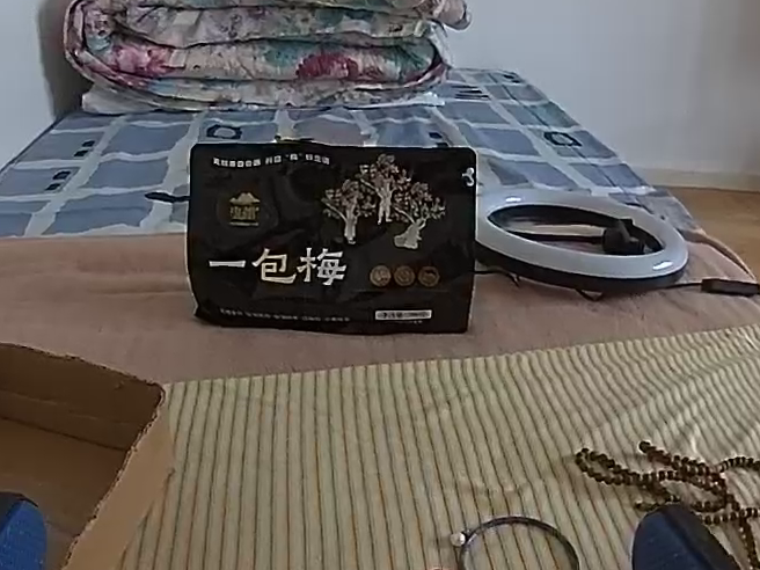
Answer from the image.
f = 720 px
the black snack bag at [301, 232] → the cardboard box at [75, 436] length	0.244 m
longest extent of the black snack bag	0.232 m
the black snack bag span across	0.151 m
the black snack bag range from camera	0.580 m
